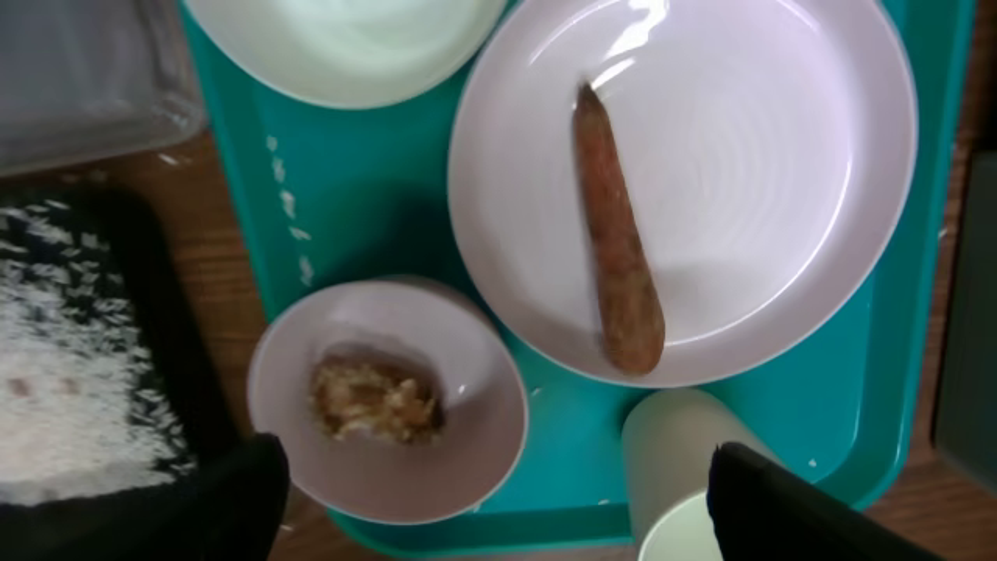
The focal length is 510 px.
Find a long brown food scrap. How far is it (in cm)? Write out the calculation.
Location: (614, 234)
Endpoints: (598, 97), (638, 376)
Size in the image = sqrt((638 - 598)**2 + (376 - 97)**2) = 282 px
Physical size ~ 12.4 cm
Depth = focal length * physical size / size in the image = 510 * 12.4 / 282 = 22.4 cm
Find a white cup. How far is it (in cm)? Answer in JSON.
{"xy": [684, 466], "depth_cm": 19.7}
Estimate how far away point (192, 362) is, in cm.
25.3
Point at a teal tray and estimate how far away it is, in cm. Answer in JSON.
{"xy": [359, 186], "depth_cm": 23.4}
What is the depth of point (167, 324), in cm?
23.9
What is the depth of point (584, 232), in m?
0.23
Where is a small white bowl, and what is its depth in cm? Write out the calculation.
Location: (390, 396)
Endpoints: (250, 402), (525, 402)
Size in the image = 525 - 250 = 275 px
Physical size ~ 11.9 cm
Depth = focal length * physical size / size in the image = 510 * 11.9 / 275 = 22.1 cm
